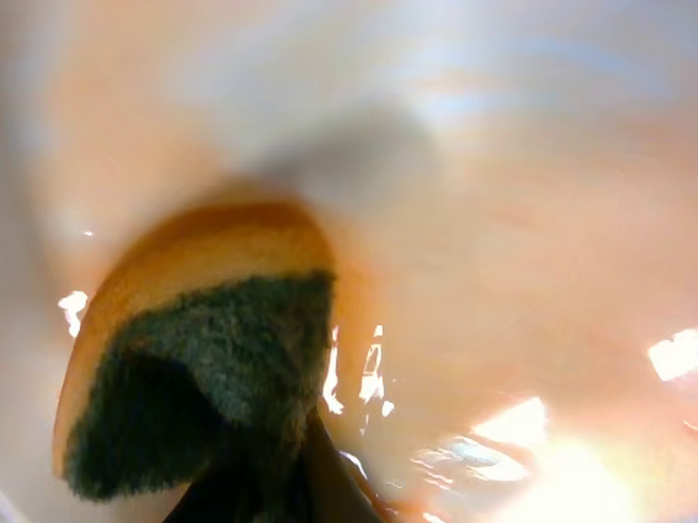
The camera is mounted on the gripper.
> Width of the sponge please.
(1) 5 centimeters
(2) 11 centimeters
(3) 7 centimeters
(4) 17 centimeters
1
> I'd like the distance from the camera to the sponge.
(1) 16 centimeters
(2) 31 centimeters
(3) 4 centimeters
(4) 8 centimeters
4
